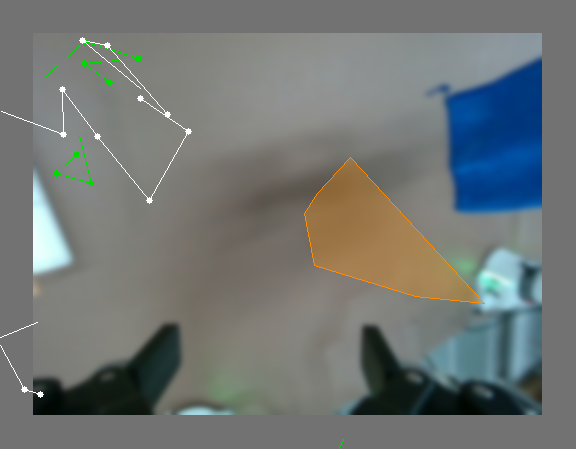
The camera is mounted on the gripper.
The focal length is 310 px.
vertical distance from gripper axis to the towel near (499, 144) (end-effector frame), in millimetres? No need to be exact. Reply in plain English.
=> You need 136mm up.
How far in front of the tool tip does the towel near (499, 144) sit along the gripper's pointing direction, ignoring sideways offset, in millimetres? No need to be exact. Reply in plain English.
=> That'd be 175mm.
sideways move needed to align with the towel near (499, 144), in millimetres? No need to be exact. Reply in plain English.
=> Something like 234mm right.
